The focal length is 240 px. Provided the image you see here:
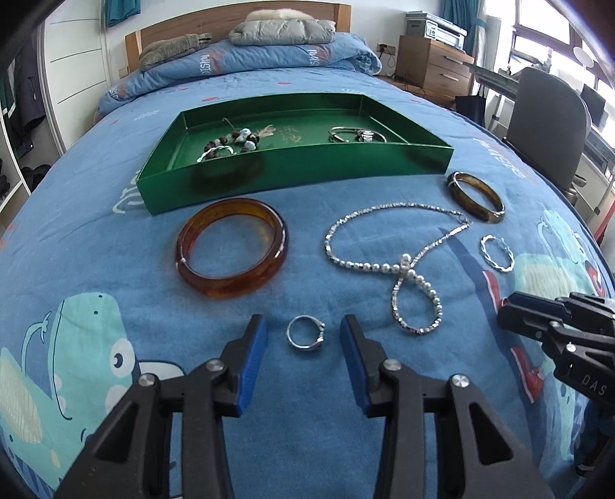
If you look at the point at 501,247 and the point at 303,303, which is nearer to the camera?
the point at 303,303

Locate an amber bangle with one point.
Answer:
(230, 286)

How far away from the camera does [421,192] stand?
0.190 meters

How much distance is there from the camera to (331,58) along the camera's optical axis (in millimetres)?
892

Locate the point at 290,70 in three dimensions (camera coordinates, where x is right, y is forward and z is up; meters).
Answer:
(-0.062, 0.805, 0.837)

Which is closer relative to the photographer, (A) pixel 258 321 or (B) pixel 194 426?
(B) pixel 194 426

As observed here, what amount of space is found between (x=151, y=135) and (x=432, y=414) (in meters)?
0.490

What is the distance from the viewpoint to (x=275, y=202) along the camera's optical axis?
6.91 inches

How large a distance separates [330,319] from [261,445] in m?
0.076

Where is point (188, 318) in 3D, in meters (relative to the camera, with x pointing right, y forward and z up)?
(-0.065, 0.120, -0.034)

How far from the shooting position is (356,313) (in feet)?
0.405

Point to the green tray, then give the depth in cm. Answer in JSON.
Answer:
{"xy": [291, 172], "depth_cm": 17.8}

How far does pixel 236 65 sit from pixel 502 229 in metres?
1.232

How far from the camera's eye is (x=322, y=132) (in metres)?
0.264

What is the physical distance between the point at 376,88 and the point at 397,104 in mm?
258

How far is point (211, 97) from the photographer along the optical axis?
449 millimetres

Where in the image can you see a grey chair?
(549,114)

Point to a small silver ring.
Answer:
(318, 338)

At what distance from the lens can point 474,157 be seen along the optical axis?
0.274 m

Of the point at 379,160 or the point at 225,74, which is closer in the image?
the point at 379,160

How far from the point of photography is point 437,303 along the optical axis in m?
0.123

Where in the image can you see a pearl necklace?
(384, 266)
